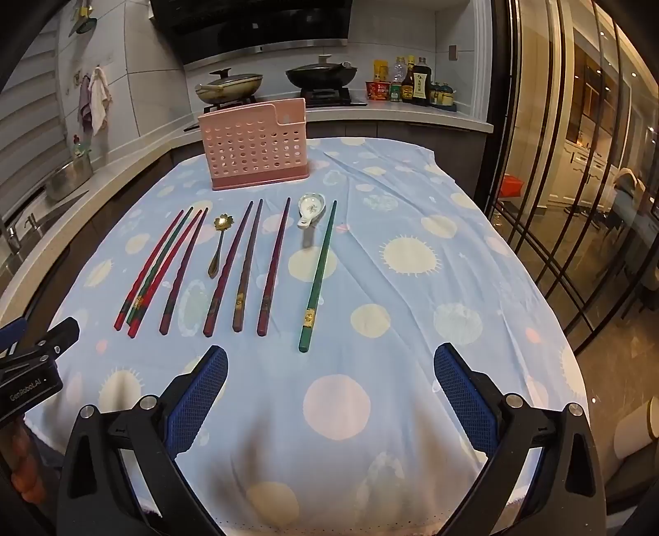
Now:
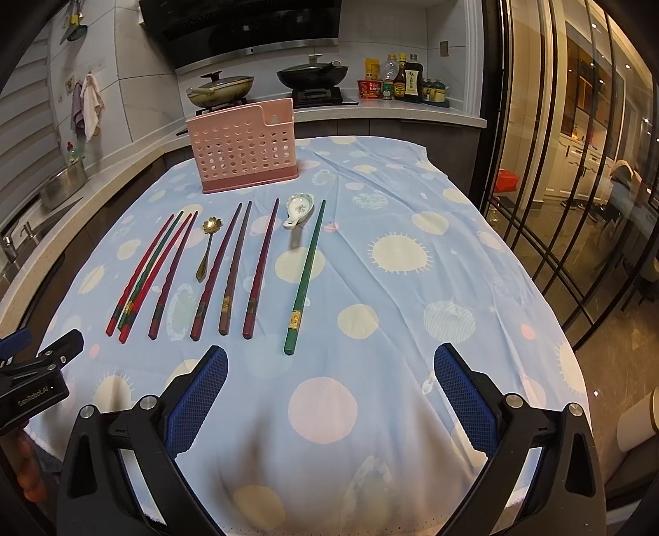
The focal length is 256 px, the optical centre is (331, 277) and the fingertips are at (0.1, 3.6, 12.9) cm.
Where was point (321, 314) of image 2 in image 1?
[334, 312]
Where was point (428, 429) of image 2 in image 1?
[438, 427]
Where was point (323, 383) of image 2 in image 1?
[337, 381]
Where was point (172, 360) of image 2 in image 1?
[184, 357]
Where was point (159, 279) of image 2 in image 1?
[170, 275]
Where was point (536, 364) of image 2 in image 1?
[540, 366]
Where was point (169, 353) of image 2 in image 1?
[180, 349]
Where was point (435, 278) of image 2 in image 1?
[444, 281]
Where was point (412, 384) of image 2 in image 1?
[423, 383]
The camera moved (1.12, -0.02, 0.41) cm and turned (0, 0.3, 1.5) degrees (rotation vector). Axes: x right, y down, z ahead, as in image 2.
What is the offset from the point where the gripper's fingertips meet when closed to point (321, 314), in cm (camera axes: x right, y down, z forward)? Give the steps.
In image 1: (334, 312)
Lens distortion: small
Without the rotation = (334, 312) rotated by (0, -0.3, -1.5) degrees = (334, 312)
Parallax in x = 334 - 321 = 13 px
Pixels from centre = 334 - 331 = 3 px
Depth = (focal length * move right - pixels from centre * move ahead) / parallax = (256 * 1.12 - 3 * 0.41) / 13 = (286.72 - 1.23) / 13 = 285.49 / 13 = 22.0 cm
Right of the camera = (x - centre x) * depth / focal length = (321 - 331) * 22.0 / 256 = -0.9 cm
Down from the camera = (y - centre y) * depth / focal length = (314 - 277) * 22.0 / 256 = 3.2 cm
From the fingertips = (right, down, depth) - fingertips = (-0.9, 3.2, 22.0) - (0.1, 3.6, 12.9) = (-1.0, -0.4, 9.1) cm
Between the fingers? no
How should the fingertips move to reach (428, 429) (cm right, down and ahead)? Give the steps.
In image 1: (438, 427)
Lens distortion: too large to triangulate
Depth by eye ~ 14.0 cm
Right of the camera ~ 6.5 cm
Down from the camera ~ 10.1 cm
From the fingertips = (right, down, depth) - fingertips = (6.5, 10.1, 14.0) - (0.1, 3.6, 12.9) = (6.4, 6.5, 1.1) cm
Between the fingers? no
